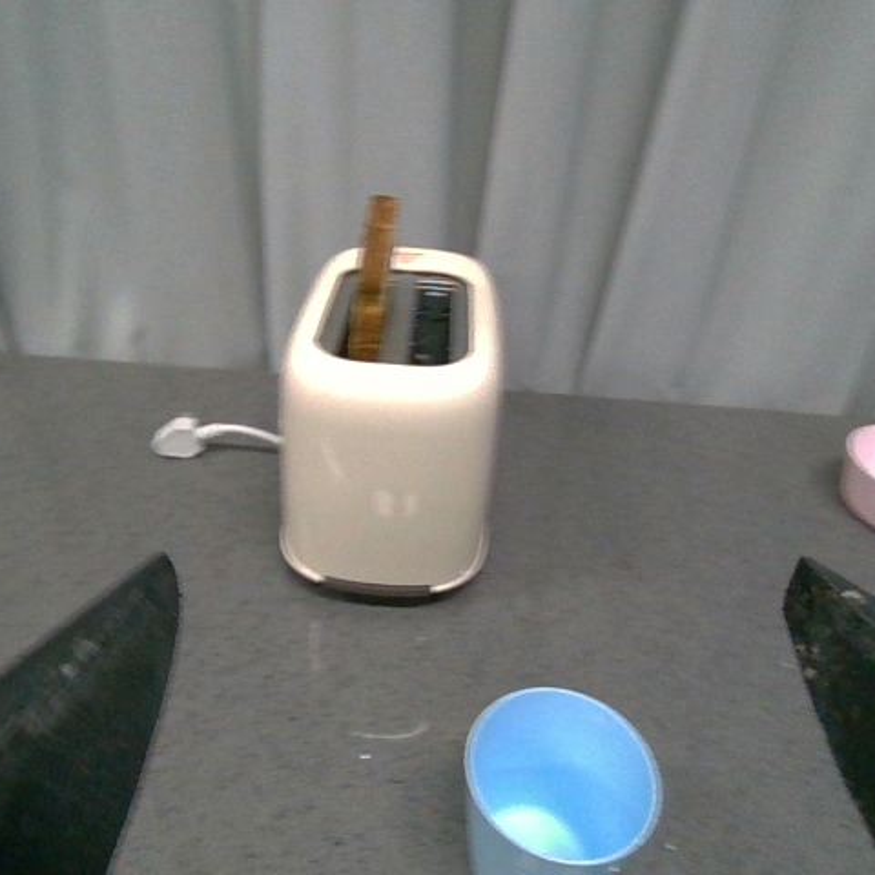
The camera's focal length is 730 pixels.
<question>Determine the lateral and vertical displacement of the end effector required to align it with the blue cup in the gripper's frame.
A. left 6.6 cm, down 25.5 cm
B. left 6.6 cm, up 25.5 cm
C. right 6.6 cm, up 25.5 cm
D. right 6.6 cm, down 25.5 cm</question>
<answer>D. right 6.6 cm, down 25.5 cm</answer>
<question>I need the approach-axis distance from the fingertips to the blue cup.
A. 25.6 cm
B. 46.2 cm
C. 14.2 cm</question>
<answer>C. 14.2 cm</answer>
